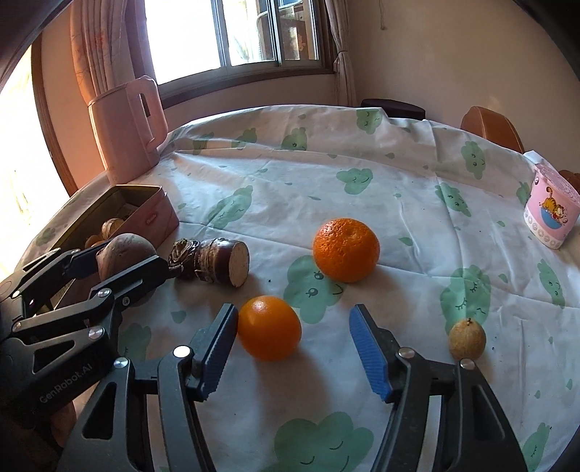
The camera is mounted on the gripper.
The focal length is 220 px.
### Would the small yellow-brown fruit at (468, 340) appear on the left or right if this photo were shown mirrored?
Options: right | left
left

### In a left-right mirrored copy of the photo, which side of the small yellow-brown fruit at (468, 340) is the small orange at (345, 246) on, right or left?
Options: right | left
right

